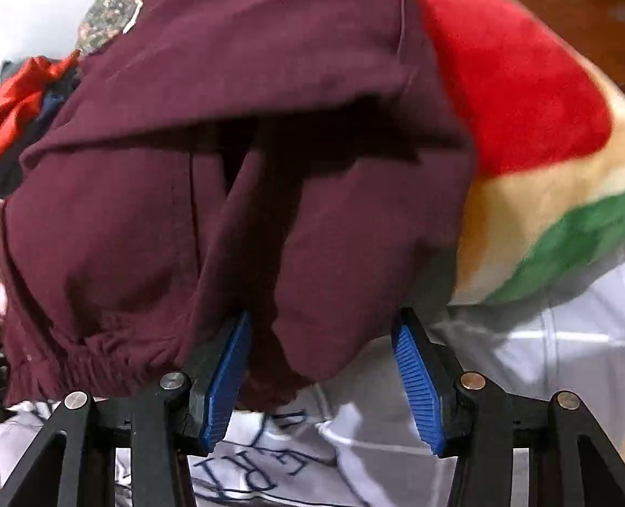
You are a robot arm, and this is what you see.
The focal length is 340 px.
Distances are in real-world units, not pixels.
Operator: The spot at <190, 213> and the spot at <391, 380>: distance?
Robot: The Euclidean distance from the spot at <190, 213> to the spot at <391, 380> measures 119 mm.
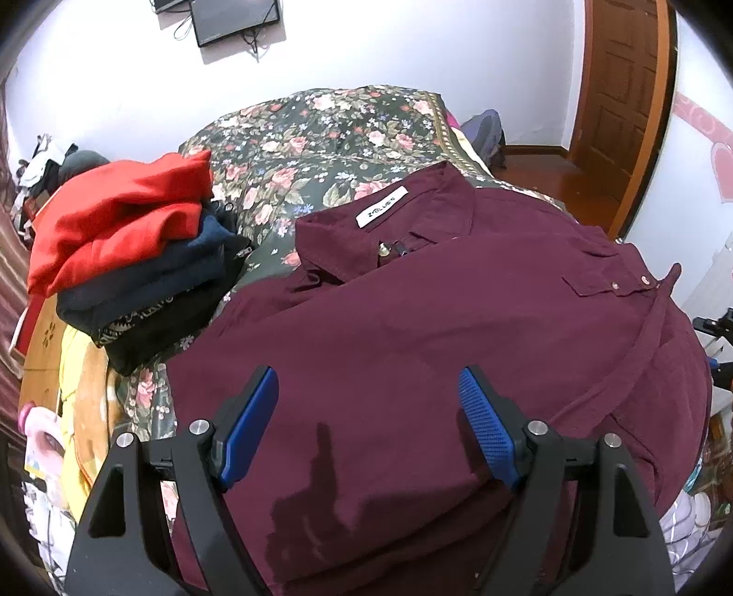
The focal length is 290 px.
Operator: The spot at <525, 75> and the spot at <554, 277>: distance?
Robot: The Euclidean distance from the spot at <525, 75> to the spot at <554, 277> measures 1877 mm.
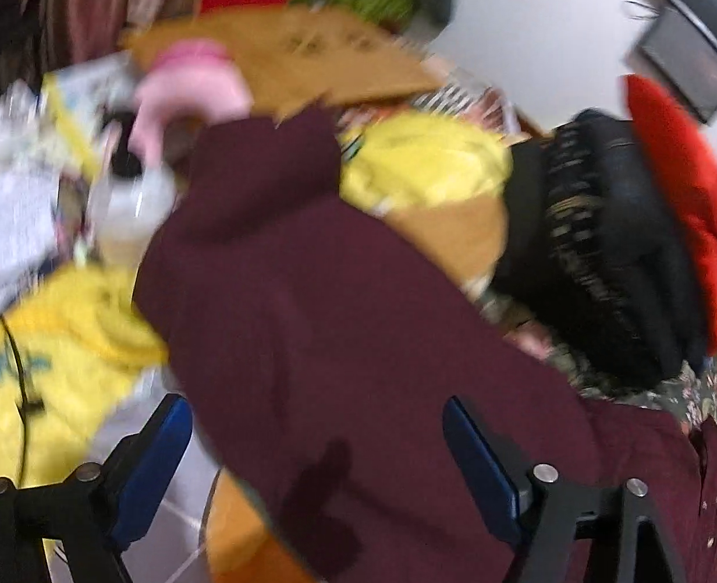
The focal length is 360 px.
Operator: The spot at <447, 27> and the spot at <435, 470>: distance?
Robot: The Euclidean distance from the spot at <447, 27> to the spot at <435, 470> measures 1652 mm.
